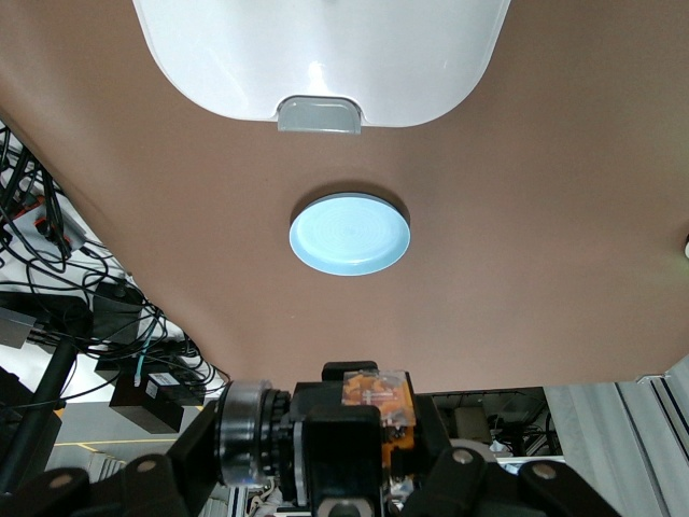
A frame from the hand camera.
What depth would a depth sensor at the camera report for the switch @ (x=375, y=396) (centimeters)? About 13.9 cm from the camera.
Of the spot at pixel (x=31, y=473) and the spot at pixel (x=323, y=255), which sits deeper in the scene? I'd go with the spot at pixel (x=31, y=473).
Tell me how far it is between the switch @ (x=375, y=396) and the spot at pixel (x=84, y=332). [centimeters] My estimate is 97.8 cm.
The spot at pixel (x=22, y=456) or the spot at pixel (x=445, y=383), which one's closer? That's the spot at pixel (x=22, y=456).
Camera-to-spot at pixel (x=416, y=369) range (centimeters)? The camera is 112.9 cm from the spot at pixel (x=416, y=369).
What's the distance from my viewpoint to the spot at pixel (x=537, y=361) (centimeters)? About 109.5 cm.
